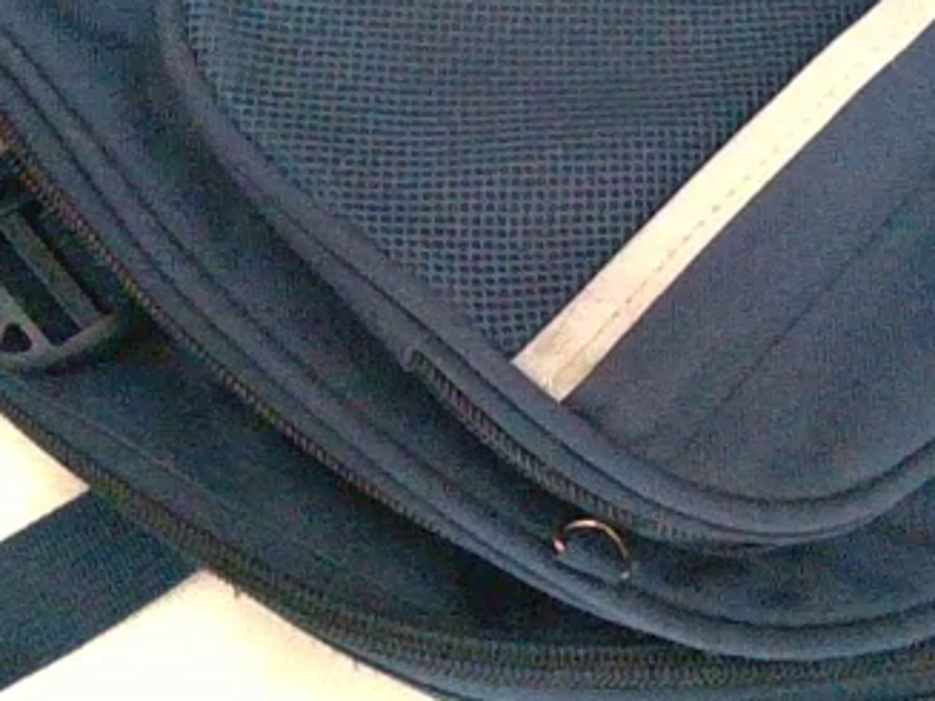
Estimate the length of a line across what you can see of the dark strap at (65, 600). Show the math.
Actual span ≈ 2.4 cm
Opposite edges: (23, 528), (88, 639)
Apparent span = √((88 − 23)² + (639 − 528)²) = 129 px
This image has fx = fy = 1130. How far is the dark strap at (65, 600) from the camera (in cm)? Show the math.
Distance from the camera = focal length × actual span / apparent span = 1130 × 2.4 / 129 = 21.0 cm
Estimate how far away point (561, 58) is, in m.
0.197
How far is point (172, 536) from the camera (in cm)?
18.3
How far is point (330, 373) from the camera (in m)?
0.174
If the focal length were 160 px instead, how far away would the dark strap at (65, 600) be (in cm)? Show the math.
Distance from the camera = focal length × actual span / apparent span = 160 × 2.4 / 129 = 3.0 cm
